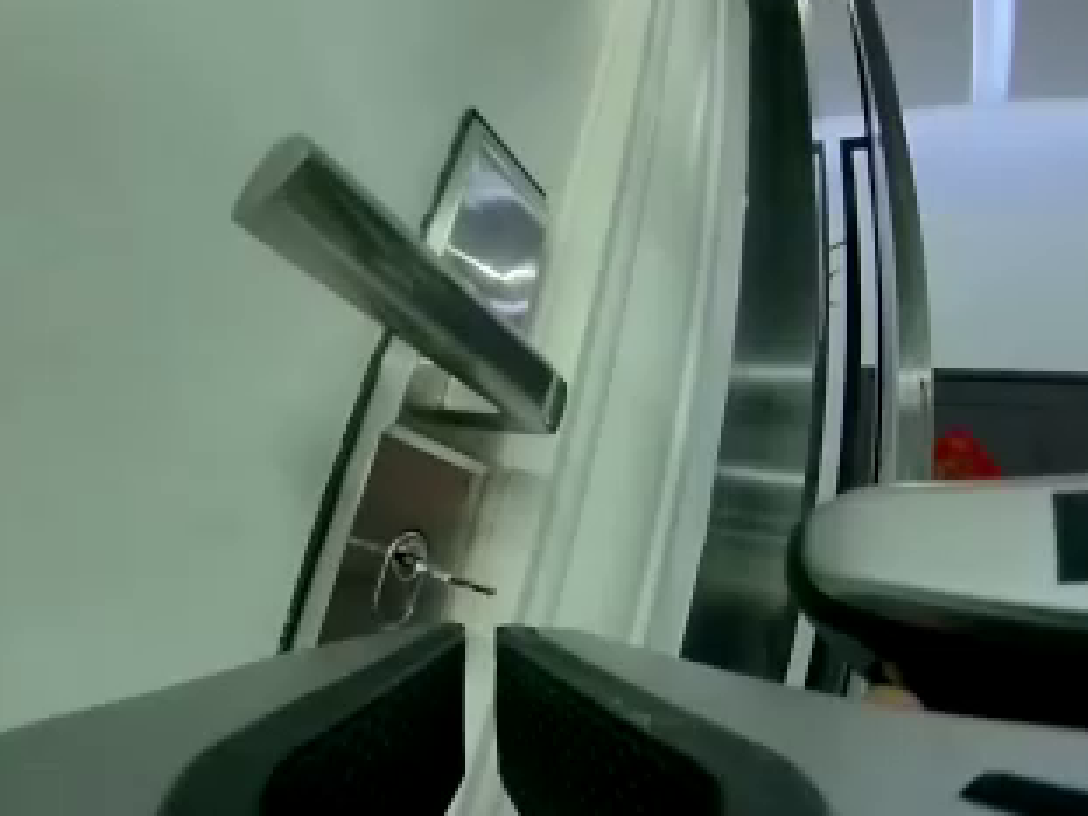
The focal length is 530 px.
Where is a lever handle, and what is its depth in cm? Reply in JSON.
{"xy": [390, 281], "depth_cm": 13.0}
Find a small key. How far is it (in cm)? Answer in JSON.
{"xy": [418, 569], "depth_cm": 20.4}
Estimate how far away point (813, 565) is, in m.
0.094
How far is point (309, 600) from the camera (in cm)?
17.4
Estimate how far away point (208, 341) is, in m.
0.153
